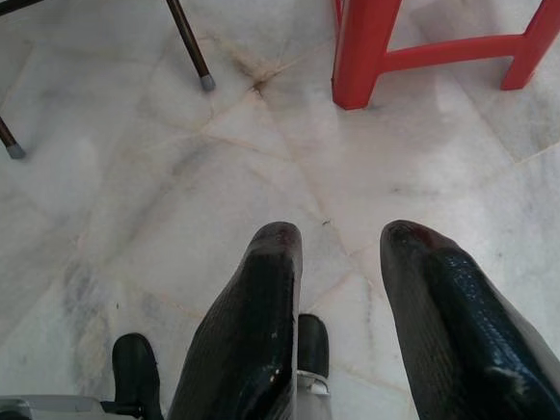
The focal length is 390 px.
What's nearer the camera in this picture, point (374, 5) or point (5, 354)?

It's point (374, 5).

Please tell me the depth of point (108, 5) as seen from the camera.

The camera is 82.8 cm from point (108, 5).

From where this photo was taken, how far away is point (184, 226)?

Estimated at 70.1 cm.

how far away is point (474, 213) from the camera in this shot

65.5 cm, roughly.

